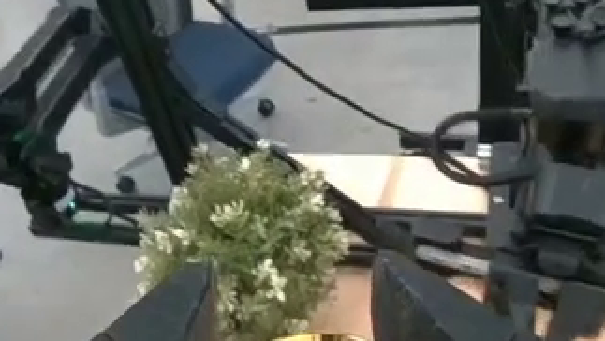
Q1. Range to pixel x=364, y=2? Measure in millimeters.
A1. 1071 mm

Q2. Range to pixel x=560, y=111? Measure in millimeters.
A2. 390 mm

Q3. Range to pixel x=386, y=14? Measure in millimeters.
A3. 2827 mm

